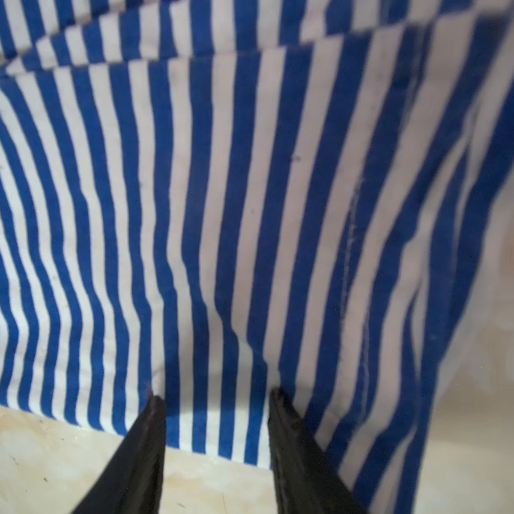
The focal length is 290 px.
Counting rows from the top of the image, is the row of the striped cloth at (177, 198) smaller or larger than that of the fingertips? smaller
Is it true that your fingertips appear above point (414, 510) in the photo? yes
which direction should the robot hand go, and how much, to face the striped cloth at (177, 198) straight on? 13 millimeters left and 63 millimeters up
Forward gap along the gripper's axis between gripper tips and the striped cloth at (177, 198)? 17 millimeters
